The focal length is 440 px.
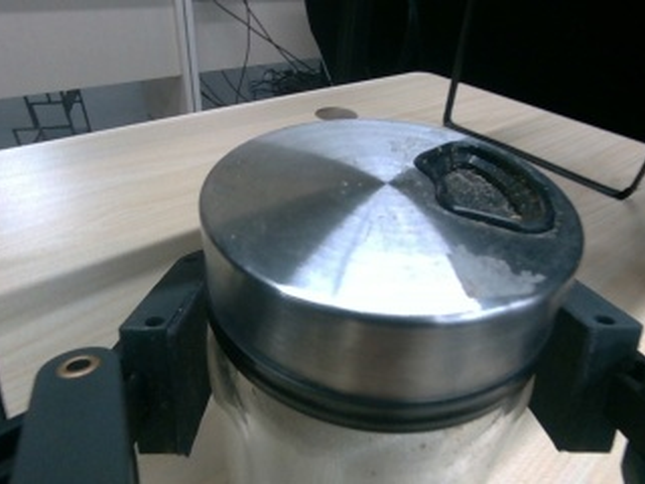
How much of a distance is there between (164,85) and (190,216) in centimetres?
165.1

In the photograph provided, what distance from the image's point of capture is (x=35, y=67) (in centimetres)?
131.3

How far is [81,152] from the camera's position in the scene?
0.374 meters

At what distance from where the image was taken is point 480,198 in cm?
7.7

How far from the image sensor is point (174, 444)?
0.247ft

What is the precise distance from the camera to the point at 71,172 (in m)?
0.346

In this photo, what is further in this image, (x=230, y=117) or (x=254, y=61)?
(x=254, y=61)

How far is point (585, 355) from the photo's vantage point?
0.239 feet

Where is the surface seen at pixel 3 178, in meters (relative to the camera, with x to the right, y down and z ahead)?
(-0.246, -0.049, 0.333)

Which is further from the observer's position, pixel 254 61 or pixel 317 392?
pixel 254 61

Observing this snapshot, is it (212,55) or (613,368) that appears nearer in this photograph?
(613,368)

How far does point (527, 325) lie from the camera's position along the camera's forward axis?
0.204ft

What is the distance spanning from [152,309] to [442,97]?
55.7 cm

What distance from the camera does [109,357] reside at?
0.067 meters

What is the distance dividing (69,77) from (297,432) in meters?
1.634

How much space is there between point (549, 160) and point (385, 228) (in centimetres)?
41.8

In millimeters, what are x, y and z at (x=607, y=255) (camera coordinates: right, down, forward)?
(195, 9, 299)
